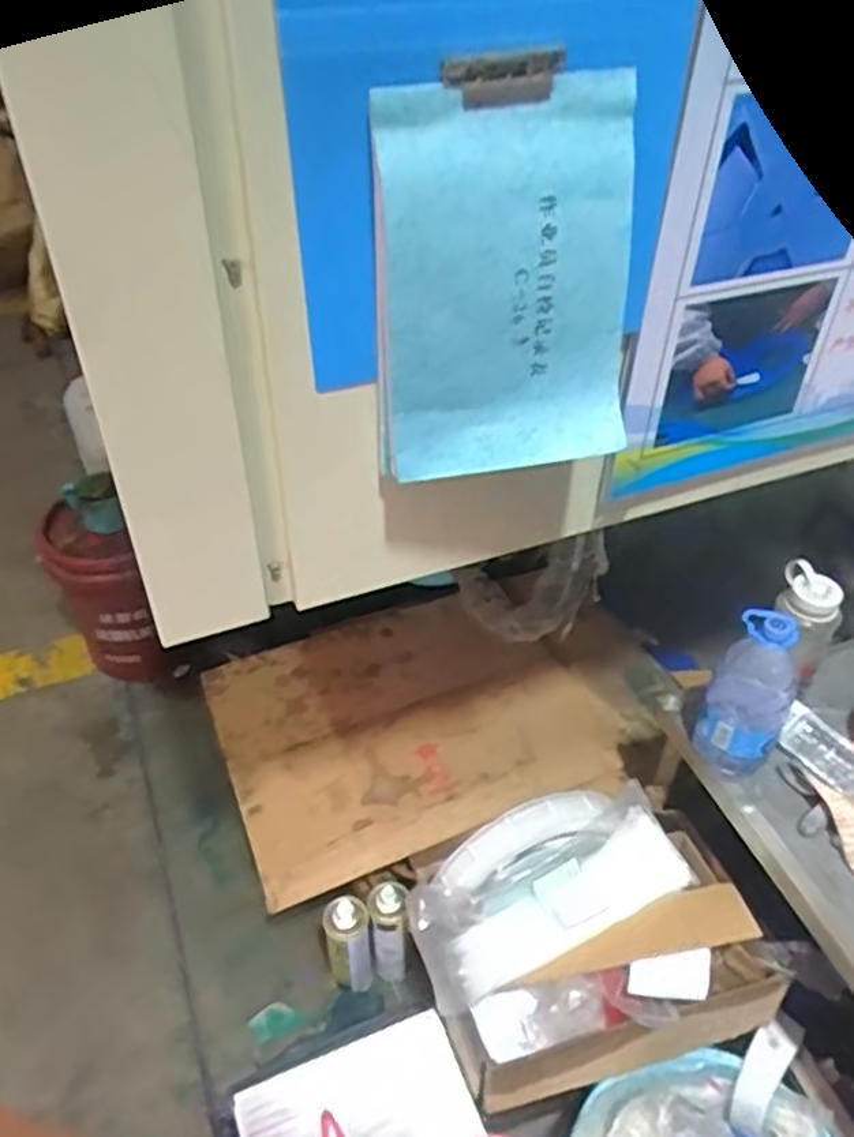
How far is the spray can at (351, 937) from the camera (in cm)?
116.0
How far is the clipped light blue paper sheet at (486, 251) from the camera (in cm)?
62.5
